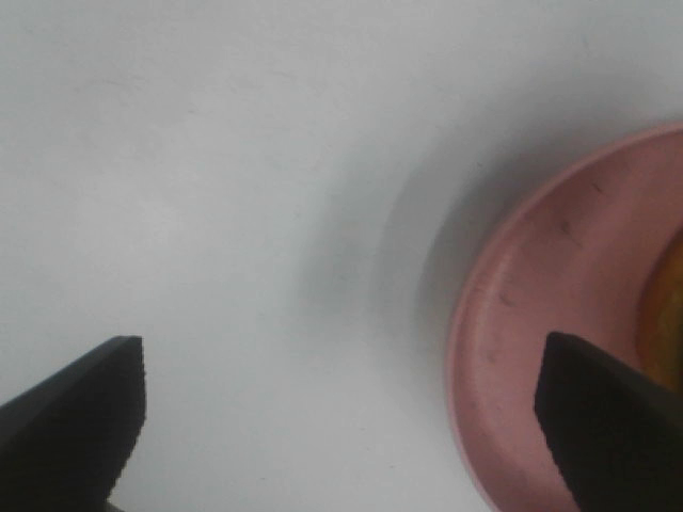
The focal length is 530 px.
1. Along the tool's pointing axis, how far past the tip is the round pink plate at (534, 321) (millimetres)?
About 96mm along the axis.
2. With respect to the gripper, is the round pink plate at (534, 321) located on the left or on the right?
I'd say right.
